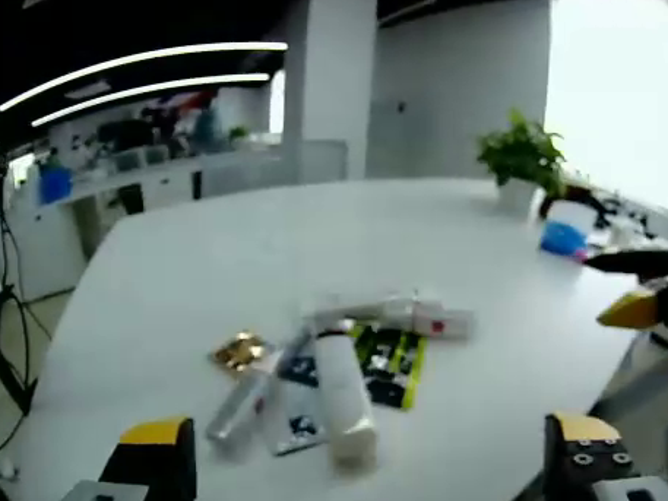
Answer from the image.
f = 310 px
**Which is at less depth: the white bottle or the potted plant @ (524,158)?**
the white bottle

